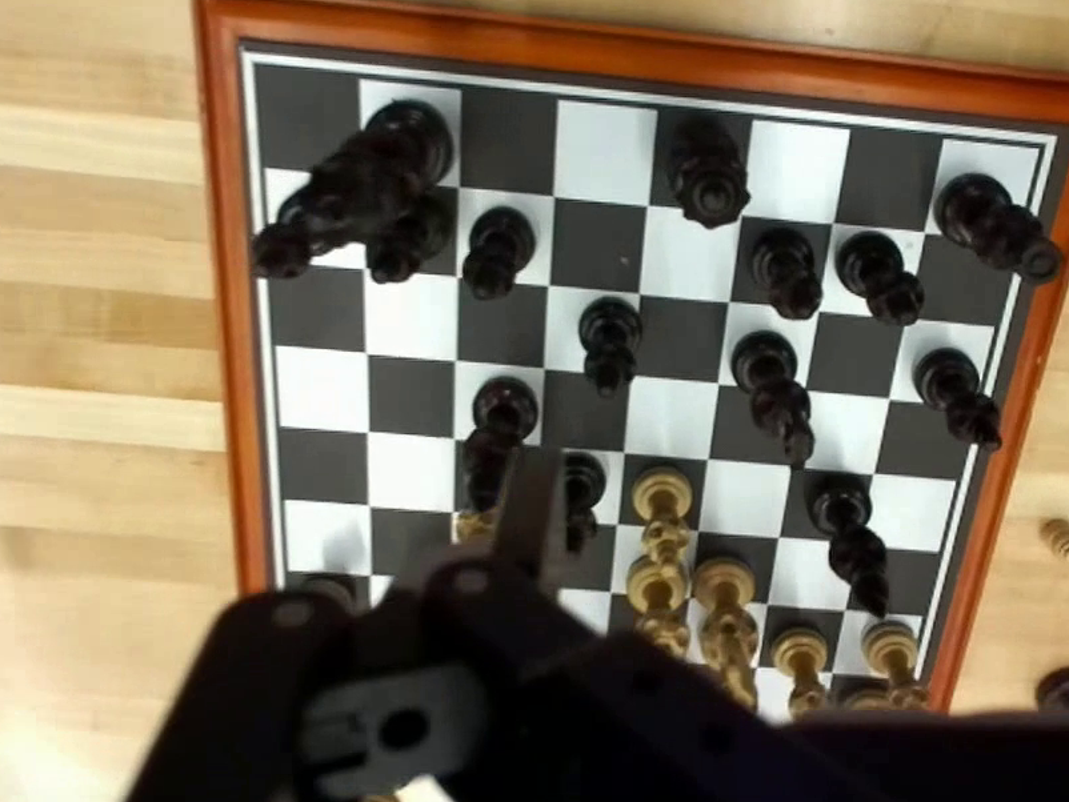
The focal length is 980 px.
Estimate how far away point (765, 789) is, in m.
0.077
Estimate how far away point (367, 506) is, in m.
0.466
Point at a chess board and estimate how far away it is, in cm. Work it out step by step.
Location: (672, 412)
Endpoints: (224, 325), (1028, 410)
Apparent size = sqrt((1028 - 224)^2 + (410 - 325)^2) = 808 px
Actual size ≈ 36.8 cm
Depth = focal length * actual size / apparent size = 980 * 36.8 / 808 = 44.6 cm
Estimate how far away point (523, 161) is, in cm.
40.2
